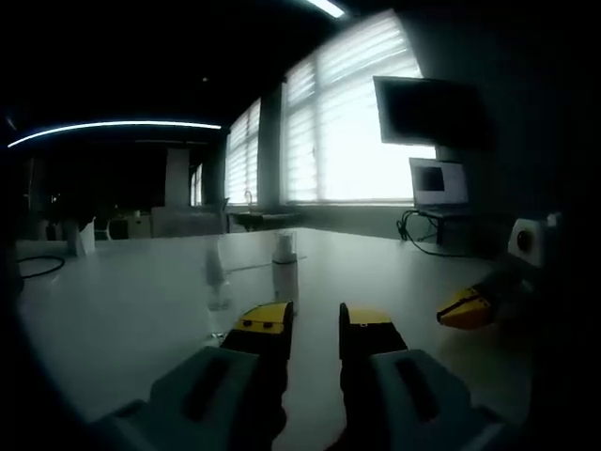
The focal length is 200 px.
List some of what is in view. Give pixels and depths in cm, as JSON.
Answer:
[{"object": "laptop", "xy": [439, 182], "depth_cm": 79.0}, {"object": "bottle", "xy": [285, 267], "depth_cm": 25.5}, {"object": "monitor", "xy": [430, 109], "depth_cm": 68.9}]

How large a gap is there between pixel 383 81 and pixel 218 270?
1.018m

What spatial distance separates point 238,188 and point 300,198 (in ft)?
6.136

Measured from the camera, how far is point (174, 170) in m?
4.196

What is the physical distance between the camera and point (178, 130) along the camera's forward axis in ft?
11.923

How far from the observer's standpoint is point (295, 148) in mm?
2179

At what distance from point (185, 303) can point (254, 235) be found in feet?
2.477

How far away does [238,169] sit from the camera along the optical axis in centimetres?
355.4

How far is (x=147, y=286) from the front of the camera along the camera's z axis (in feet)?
0.980

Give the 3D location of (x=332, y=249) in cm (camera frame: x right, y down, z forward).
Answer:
(9.9, 11.0, 70.2)

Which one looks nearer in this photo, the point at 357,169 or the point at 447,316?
the point at 447,316

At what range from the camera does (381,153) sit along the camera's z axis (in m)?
1.342

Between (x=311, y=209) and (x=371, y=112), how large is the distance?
1065 millimetres

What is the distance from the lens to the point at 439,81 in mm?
640

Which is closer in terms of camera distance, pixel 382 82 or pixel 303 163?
pixel 382 82

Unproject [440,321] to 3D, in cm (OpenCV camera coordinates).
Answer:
(13.5, 10.3, 14.5)

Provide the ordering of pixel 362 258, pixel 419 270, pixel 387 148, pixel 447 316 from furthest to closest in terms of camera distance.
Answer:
pixel 387 148 > pixel 362 258 > pixel 419 270 > pixel 447 316

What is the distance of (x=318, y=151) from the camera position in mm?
1885
